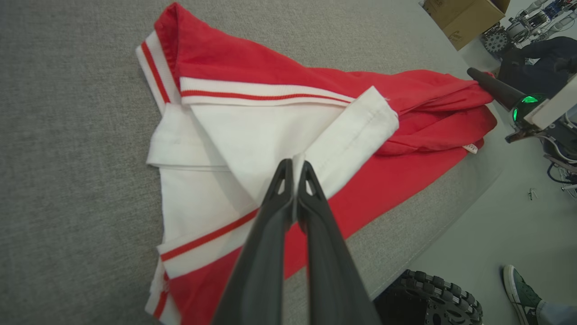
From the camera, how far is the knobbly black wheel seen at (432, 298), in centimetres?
40.3 centimetres
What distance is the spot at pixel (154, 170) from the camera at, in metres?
0.120 metres
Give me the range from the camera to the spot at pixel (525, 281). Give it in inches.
31.1 inches
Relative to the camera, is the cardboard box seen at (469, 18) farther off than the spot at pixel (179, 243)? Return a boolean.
true
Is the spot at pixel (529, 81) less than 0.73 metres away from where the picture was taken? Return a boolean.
false
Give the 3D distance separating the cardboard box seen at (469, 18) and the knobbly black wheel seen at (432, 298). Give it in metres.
1.120 metres
